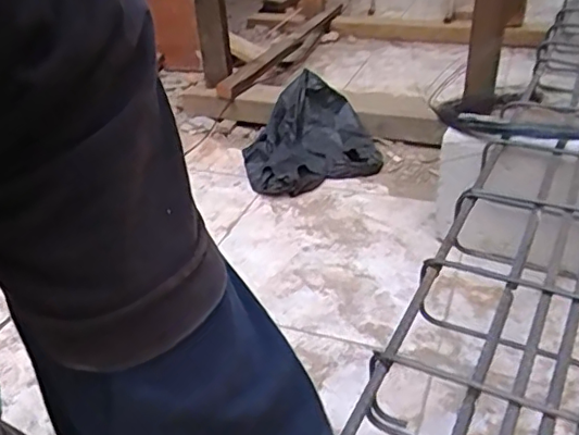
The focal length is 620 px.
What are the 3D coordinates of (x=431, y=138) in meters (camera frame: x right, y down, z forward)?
(0.308, -0.171, 1.355)

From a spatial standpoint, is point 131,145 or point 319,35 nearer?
point 131,145

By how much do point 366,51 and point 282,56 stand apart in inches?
12.67

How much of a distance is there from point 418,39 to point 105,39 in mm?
2007

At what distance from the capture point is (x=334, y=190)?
4.063ft

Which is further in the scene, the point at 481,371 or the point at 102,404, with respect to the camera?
the point at 481,371

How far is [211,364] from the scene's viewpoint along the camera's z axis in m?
0.215

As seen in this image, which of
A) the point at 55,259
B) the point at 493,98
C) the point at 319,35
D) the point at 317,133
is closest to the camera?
the point at 55,259

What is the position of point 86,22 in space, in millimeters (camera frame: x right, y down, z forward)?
(-63, -60, 189)

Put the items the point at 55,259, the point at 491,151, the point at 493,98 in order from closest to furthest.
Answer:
the point at 55,259 < the point at 491,151 < the point at 493,98

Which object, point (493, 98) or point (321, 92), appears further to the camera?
point (321, 92)

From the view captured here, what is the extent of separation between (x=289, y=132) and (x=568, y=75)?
1.954ft

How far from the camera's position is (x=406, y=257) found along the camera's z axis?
3.387 feet

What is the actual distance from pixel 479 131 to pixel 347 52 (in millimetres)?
1293

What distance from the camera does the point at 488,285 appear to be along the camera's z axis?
0.944m

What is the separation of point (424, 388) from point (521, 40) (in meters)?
1.480

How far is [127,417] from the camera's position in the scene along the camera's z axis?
0.647ft

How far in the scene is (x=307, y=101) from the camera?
1357 millimetres

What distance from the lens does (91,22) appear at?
7.50 inches

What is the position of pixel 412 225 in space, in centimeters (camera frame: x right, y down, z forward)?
(21.8, 1.4, 111.0)

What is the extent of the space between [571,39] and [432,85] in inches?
14.56

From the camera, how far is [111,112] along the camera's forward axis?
0.646ft

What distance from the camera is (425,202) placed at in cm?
116.6
